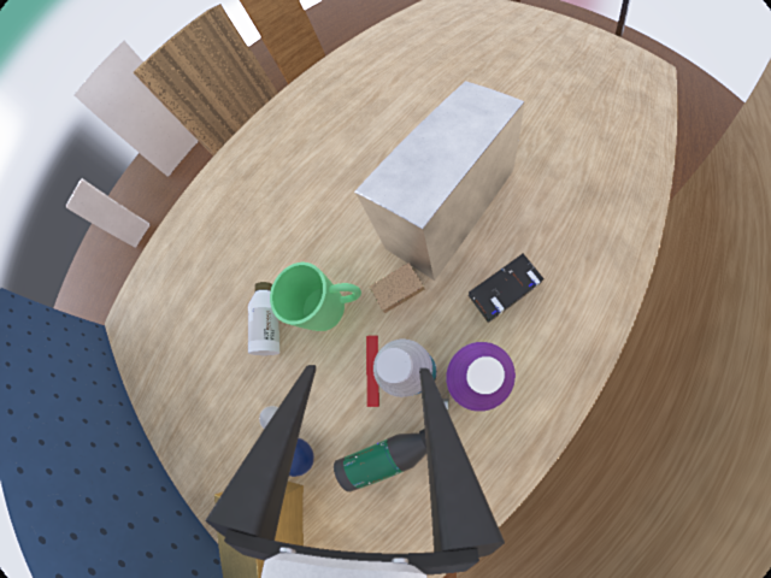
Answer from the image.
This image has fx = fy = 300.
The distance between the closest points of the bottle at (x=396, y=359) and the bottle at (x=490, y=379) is 1.5 centimeters.
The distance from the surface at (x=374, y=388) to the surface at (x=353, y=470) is 11.0 centimeters.
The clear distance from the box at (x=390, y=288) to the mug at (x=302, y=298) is 1.8 centimeters.
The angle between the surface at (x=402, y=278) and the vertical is 90 deg.
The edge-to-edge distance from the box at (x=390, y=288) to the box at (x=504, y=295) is 5.9 centimeters.
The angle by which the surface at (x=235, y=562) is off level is 0 deg.
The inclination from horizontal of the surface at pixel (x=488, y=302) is 1 deg.
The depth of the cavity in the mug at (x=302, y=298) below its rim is 7.6 centimeters.
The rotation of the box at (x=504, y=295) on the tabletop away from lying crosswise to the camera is 31 deg.
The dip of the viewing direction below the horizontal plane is 68 deg.
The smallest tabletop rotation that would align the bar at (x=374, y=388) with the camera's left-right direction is 89 deg.
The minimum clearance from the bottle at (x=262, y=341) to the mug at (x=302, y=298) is 2.9 centimeters.
